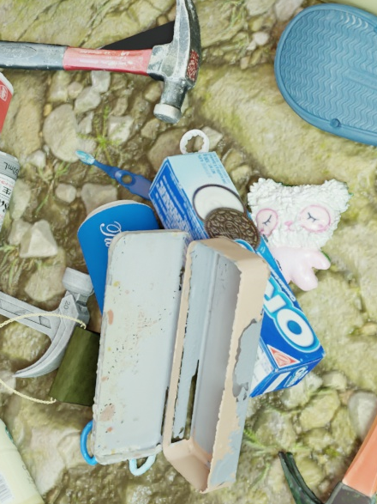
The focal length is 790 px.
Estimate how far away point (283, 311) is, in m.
0.67
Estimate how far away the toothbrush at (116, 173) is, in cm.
82.4
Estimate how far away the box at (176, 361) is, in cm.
65.2
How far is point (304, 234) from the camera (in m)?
0.68
